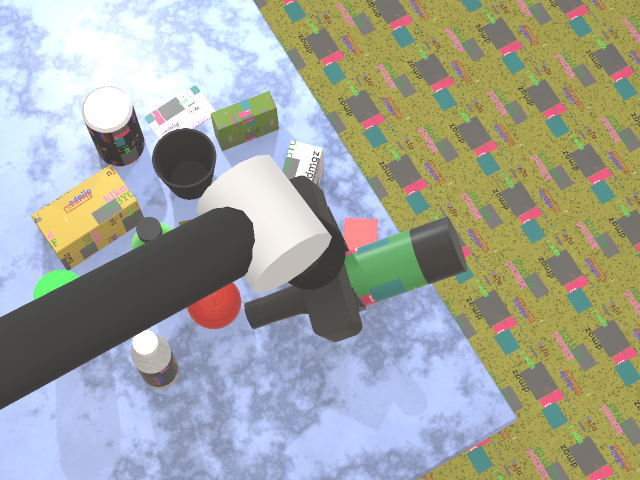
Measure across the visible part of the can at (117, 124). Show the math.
Real span: about 6.2 cm
Edges: (90, 134), (136, 118)
Span in the image = sqrt((136 - 90)^2 + (134 - 118)^2) = 49 px
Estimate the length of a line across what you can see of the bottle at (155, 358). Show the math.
Real span: about 4.6 cm
Edges: (138, 369), (171, 350)
Span in the image = sqrt((171 - 138)^2 + (369 - 350)^2) = 38 px
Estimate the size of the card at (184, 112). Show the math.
Real span: about 8.5 cm
Edges: (154, 131), (206, 99)
Span in the image = sqrt((206 - 154)^2 + (131 - 99)^2) = 61 px
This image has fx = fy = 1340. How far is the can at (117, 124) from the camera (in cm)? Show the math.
Distance = focal length * real span / span in the image = 1340 * 6.2 / 49 = 169.6 cm
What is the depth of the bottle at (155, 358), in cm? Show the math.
Distance = focal length * real span / span in the image = 1340 * 4.6 / 38 = 162.2 cm
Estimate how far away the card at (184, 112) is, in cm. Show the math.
Distance = focal length * real span / span in the image = 1340 * 8.5 / 61 = 186.7 cm
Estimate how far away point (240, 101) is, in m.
1.856
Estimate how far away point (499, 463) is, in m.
2.633
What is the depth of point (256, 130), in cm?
181.4
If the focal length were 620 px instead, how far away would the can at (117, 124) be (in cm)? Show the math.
Distance = focal length * real span / span in the image = 620 * 6.2 / 49 = 78.4 cm
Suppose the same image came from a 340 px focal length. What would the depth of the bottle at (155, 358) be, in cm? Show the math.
Distance = focal length * real span / span in the image = 340 * 4.6 / 38 = 41.2 cm
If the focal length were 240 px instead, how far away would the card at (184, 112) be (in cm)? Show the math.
Distance = focal length * real span / span in the image = 240 * 8.5 / 61 = 33.4 cm
